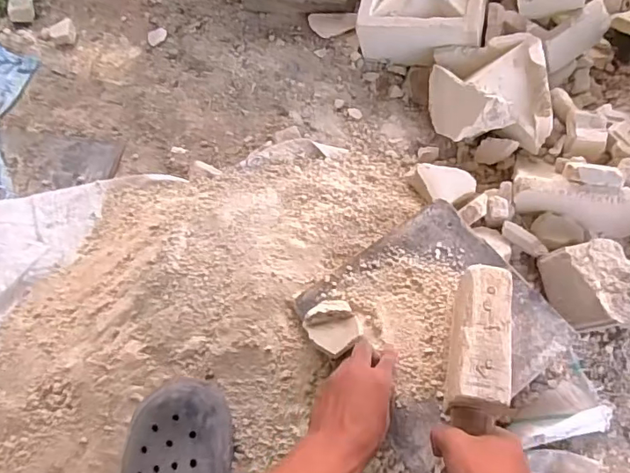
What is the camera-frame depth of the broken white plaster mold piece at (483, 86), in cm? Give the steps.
Opposite edges: (428, 93), (550, 93)
True size across the line of sight ≈ 18.4 cm
Size in pixels = 550 - 428 = 122 px
Focal length ≈ 520 px
Distance = focal length · true size / size in pixels = 520 · 18.4 / 122 = 78.4 cm
